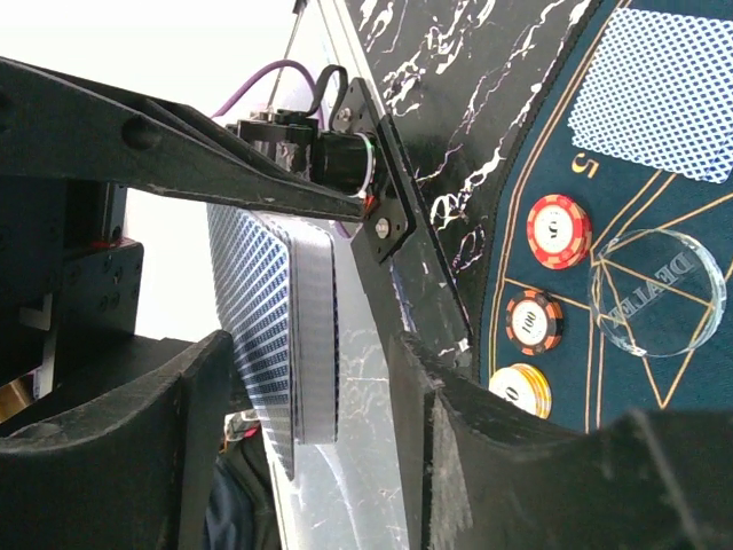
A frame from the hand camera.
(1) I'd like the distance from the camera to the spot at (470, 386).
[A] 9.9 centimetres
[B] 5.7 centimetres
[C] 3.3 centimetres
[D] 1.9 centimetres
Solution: A
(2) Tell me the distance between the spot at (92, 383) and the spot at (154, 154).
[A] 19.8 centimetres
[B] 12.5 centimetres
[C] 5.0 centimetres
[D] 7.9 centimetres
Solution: D
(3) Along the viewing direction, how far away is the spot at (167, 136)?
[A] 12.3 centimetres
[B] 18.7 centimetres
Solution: A
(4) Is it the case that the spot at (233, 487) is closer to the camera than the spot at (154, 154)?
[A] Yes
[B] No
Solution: B
